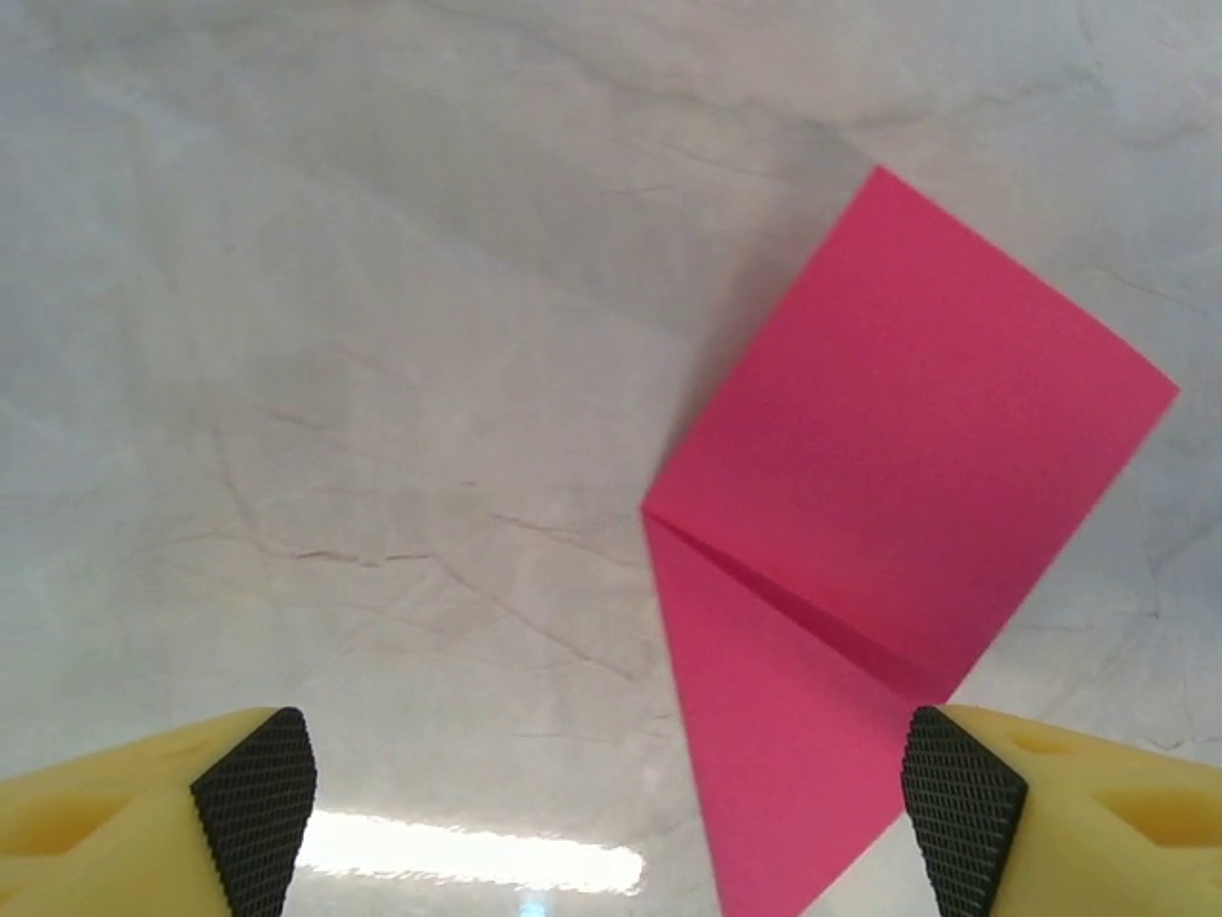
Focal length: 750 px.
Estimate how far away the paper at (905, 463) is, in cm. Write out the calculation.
Actual span ~ 14.2 cm
Opposite edges: (693, 764), (1036, 279)
Span in the image = sqrt((1036 - 693)**2 + (764 - 279)**2) = 594 px
Depth = focal length * actual span / span in the image = 750 * 14.2 / 594 = 17.9 cm
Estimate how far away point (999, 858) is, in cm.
7.3
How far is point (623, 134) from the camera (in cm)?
17.6
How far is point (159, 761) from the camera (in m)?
0.074
